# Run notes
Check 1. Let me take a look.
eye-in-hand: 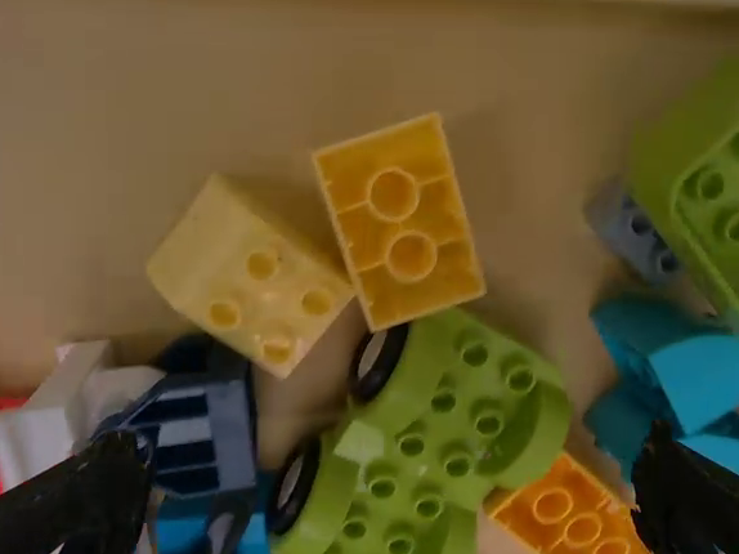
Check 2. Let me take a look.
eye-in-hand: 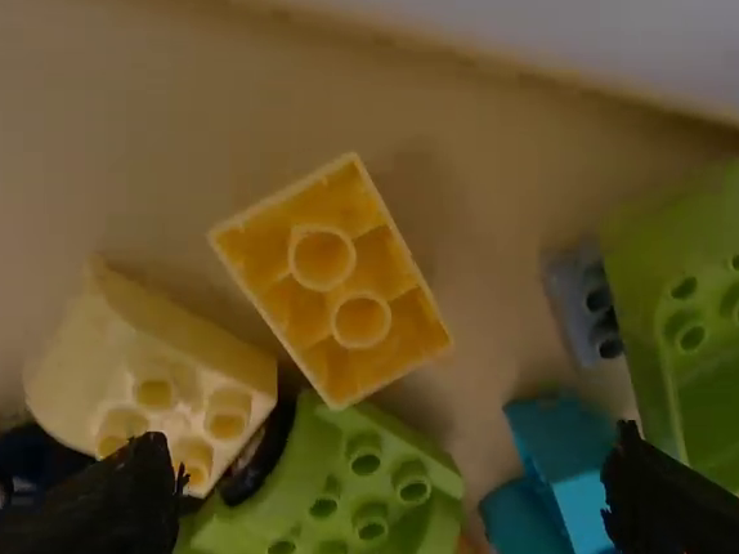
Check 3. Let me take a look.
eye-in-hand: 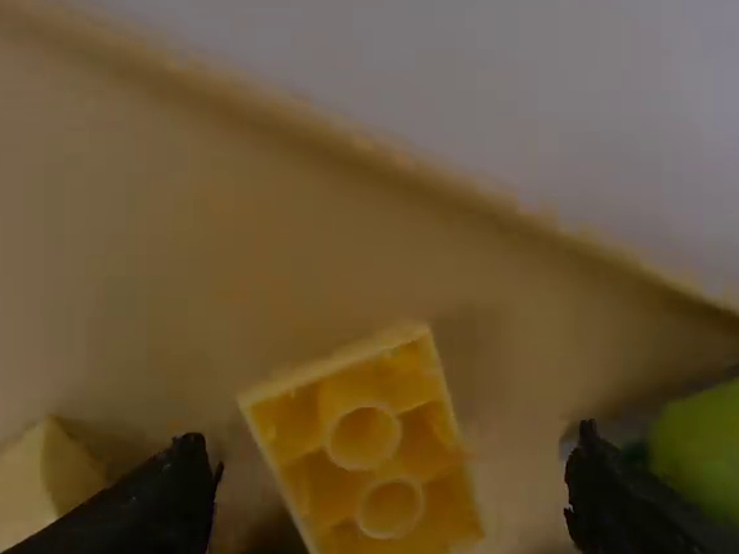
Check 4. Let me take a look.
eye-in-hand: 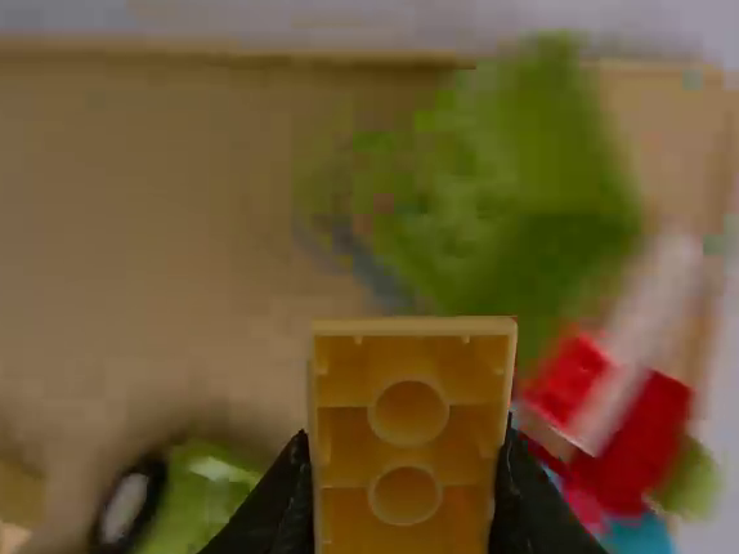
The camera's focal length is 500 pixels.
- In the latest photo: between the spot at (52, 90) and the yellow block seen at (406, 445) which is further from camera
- the spot at (52, 90)
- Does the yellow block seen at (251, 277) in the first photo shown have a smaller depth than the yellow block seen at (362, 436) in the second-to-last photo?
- no
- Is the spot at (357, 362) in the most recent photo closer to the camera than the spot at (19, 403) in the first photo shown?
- yes
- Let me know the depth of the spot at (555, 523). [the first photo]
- ~16.1 centimetres
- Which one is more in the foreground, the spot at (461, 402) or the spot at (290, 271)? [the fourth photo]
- the spot at (461, 402)
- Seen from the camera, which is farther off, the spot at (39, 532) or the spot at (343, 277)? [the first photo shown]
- the spot at (343, 277)
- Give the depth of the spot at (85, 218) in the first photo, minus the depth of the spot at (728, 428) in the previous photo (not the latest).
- 4.4 centimetres
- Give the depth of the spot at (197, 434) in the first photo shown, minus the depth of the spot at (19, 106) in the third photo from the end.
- 3.0 centimetres
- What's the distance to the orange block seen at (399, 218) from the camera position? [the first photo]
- ~12.9 centimetres
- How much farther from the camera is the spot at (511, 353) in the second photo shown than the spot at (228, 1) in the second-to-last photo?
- 6.1 centimetres
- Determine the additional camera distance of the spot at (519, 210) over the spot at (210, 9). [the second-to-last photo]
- ~2.3 centimetres
